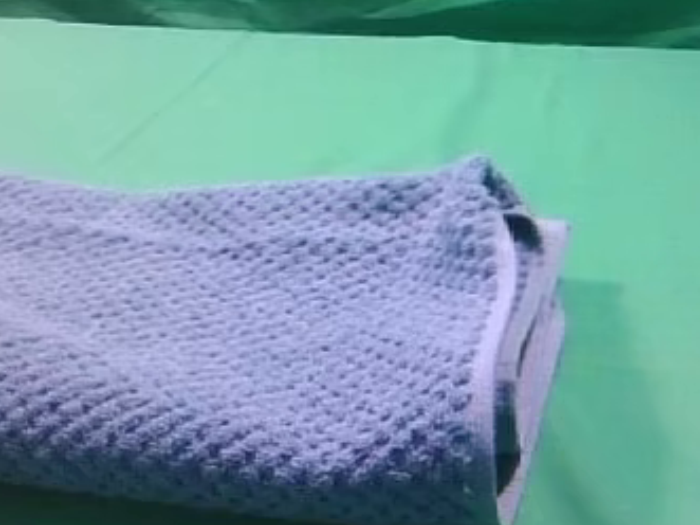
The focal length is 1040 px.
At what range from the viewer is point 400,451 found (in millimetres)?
296

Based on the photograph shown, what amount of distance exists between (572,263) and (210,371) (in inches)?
7.06

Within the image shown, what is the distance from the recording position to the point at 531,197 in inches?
20.01

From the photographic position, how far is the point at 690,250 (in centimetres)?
45.3

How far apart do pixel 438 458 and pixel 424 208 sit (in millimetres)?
149

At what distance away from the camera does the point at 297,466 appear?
301 mm

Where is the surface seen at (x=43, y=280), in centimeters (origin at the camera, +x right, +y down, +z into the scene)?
(-12.0, 0.8, 42.4)

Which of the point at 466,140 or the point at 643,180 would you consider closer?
the point at 643,180

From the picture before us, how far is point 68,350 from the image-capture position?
36.2 cm

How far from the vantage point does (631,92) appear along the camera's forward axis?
24.11 inches

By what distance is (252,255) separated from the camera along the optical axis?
0.423 metres

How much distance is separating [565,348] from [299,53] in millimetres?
376

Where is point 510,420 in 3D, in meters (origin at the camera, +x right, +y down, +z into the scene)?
(0.050, 0.049, 0.321)

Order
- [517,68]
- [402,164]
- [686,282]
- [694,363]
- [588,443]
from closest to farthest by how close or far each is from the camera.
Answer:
[588,443] < [694,363] < [686,282] < [402,164] < [517,68]

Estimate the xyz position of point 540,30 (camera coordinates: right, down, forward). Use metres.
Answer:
(0.132, -0.160, 0.728)

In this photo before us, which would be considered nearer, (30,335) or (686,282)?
(30,335)

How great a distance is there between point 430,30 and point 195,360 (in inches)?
18.00

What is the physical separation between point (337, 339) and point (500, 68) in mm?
351

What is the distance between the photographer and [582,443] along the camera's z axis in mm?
351

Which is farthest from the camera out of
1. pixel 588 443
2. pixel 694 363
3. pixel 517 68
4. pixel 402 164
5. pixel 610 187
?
pixel 517 68

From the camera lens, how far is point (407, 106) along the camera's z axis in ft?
2.033

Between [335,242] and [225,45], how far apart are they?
36.6 centimetres

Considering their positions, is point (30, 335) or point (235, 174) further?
point (235, 174)
